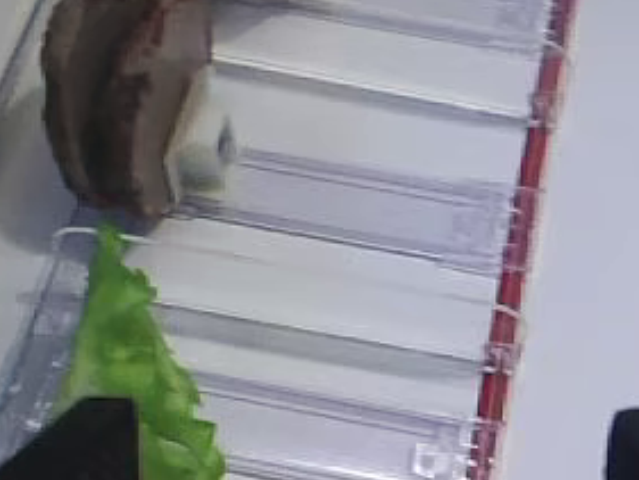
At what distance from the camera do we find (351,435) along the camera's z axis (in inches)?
16.37

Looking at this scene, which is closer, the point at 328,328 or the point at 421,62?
the point at 328,328

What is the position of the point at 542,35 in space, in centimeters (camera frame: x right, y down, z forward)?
(10.1, -9.3, 49.9)

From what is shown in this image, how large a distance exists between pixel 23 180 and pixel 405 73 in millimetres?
170

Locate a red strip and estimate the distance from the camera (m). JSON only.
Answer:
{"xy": [530, 174], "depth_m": 0.466}

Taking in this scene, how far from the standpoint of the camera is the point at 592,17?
50.2cm

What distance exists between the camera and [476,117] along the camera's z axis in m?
0.48

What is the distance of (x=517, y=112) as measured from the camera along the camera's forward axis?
480 mm

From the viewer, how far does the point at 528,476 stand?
0.41 meters

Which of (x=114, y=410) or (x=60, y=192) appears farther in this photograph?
(x=60, y=192)

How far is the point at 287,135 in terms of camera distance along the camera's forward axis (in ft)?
1.57

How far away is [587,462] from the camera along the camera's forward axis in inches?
16.06

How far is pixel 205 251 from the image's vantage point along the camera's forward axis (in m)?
0.45

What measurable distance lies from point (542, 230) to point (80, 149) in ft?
0.61

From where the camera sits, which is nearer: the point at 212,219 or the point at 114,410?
the point at 114,410

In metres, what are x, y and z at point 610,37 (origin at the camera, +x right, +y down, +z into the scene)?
(0.132, -0.092, 0.497)

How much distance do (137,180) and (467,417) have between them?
151 mm

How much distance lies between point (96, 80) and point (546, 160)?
19.1cm
